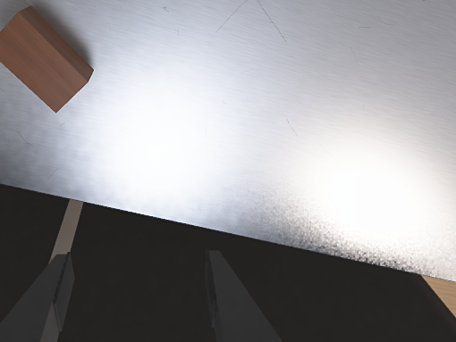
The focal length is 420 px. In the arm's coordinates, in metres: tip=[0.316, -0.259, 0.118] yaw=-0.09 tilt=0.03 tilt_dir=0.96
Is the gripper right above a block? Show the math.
Block: at (40, 58)
Spot straight below the gripper: (145, 100)
Error right in the picture ~ -0.066 m
Error up in the picture ~ 0.040 m
Picture right, in the arm's axes = (cos(yaw), sin(yaw)) = (cos(-0.09), sin(-0.09)) = (0.996, -0.090)
Picture up, in the arm's axes = (-sin(yaw), cos(yaw)) = (0.090, 0.996)
Move = error right * picture right + error up * picture up = -0.066 * (0.996, -0.090) + 0.040 * (0.090, 0.996) = (-0.062, 0.046) m
Goal = tip + move = (0.316, -0.259) + (-0.062, 0.046) = (0.254, -0.213) m
Distance to move = sqrt((-0.062)**2 + 0.046**2) = 0.077 m
Lined up (within 0.02 m)? 0.077 >= 0.02, so no
